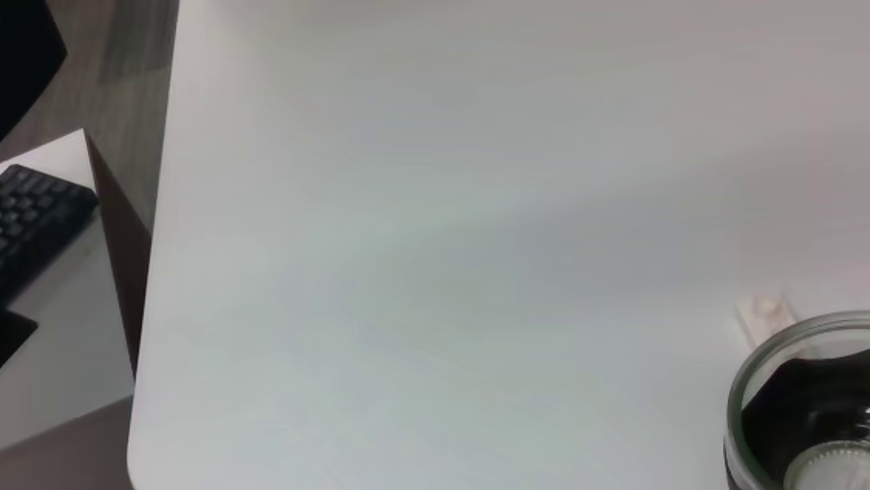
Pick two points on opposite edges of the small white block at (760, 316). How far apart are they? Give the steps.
Actual span ~ 1.8 cm
Opposite edges: (743, 326), (786, 302)
Apparent span = sqrt((786 - 743)**2 + (326 - 302)**2) = 49 px
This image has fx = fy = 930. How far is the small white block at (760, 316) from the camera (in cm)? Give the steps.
Depth = focal length * actual span / apparent span = 930 * 1.8 / 49 = 34.2 cm
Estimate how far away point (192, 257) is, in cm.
46.1
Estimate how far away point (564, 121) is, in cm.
44.3
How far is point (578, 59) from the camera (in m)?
0.47
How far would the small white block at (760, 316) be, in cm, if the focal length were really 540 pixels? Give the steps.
Depth = focal length * actual span / apparent span = 540 * 1.8 / 49 = 19.8 cm
